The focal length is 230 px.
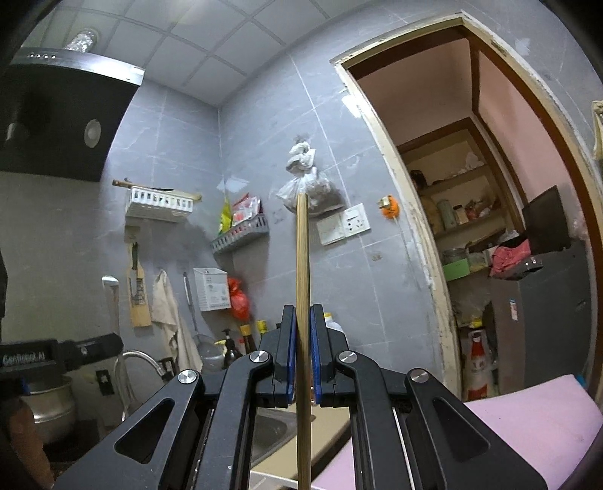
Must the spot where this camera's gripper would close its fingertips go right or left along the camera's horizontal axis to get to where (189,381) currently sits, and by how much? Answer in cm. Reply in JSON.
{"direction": "left", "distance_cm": 3.7}

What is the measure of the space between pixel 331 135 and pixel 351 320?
25.20 inches

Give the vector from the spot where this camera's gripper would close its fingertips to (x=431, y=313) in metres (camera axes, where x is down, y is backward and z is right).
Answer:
(0.137, -0.428, 0.368)

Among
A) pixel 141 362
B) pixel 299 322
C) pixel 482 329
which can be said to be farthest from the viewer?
pixel 482 329

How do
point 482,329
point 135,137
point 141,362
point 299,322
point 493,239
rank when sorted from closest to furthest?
point 299,322
point 141,362
point 135,137
point 482,329
point 493,239

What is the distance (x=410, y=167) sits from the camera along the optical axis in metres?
1.81

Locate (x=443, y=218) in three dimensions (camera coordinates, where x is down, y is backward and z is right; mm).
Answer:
(-266, -1606, 1168)

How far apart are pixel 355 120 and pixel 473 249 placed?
141.4 centimetres

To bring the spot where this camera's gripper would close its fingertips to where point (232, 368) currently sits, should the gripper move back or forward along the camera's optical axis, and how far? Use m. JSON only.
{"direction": "back", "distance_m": 0.057}

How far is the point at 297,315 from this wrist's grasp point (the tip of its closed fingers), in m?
0.02

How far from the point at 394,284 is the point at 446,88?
1.92 meters

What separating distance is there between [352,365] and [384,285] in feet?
2.02

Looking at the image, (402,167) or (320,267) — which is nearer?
(402,167)

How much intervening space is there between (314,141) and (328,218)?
312 mm

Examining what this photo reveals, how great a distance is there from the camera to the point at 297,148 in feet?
2.47

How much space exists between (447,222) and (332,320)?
148.0cm

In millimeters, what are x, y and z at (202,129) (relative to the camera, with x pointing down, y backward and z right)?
(-680, -1087, -539)

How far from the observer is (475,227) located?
1451 millimetres

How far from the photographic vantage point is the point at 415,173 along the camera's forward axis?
1730 millimetres

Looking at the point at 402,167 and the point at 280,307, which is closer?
the point at 402,167

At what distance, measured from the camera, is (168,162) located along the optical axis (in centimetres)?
86.4

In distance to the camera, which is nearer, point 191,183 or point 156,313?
point 156,313

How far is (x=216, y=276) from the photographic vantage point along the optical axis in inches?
32.89

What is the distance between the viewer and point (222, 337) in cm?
83.5

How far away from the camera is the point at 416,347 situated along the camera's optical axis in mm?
568

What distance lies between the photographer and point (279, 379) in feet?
0.23

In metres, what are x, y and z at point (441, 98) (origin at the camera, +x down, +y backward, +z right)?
(-1.364, -1.440, 1.271)
